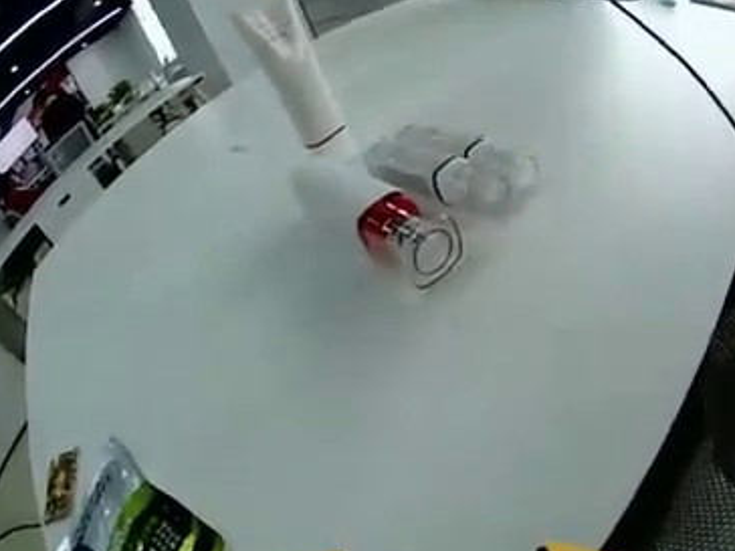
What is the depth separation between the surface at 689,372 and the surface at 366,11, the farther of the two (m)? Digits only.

2.707

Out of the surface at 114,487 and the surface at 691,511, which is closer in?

surface at 691,511

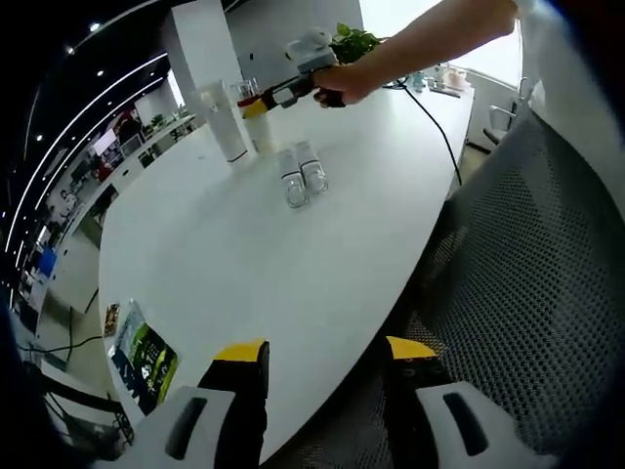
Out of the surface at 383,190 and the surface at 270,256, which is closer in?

surface at 270,256

